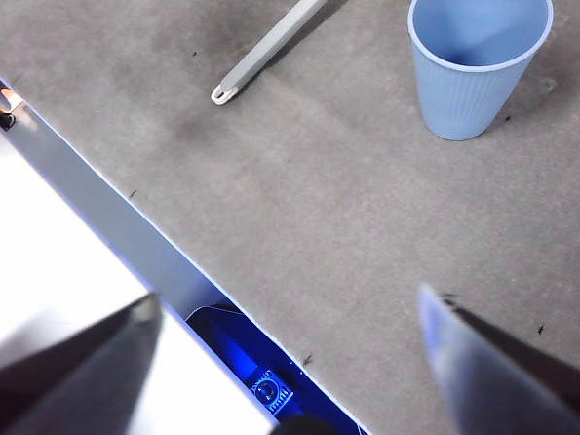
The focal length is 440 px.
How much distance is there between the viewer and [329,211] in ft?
1.184

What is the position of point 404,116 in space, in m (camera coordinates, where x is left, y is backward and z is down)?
(-0.097, -0.374, -0.086)

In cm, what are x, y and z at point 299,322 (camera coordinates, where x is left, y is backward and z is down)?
(-0.7, -33.7, 8.1)

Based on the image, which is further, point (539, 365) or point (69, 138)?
point (69, 138)

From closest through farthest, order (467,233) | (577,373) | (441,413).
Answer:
(577,373) → (441,413) → (467,233)

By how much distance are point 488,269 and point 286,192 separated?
6.65 inches

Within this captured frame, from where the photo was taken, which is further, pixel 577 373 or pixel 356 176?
pixel 356 176

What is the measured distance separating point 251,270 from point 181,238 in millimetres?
71

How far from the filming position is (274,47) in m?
0.416

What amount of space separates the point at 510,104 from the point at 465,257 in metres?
0.134

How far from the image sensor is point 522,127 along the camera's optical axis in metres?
0.348

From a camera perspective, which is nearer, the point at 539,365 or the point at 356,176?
the point at 539,365

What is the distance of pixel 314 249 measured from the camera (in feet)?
1.159

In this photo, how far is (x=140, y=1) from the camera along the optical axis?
0.487m

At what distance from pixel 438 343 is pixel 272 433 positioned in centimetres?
8.9

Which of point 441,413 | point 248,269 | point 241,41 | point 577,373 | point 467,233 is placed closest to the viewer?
point 577,373

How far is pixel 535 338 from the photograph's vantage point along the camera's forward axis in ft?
0.979

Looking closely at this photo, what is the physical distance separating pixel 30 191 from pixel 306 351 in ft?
1.016

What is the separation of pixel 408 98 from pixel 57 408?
0.359 metres

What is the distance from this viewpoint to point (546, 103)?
1.150 ft

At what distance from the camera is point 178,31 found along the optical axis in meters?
0.461

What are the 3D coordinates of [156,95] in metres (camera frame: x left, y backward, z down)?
(0.133, -0.440, -0.122)

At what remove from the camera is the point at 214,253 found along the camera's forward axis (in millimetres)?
371
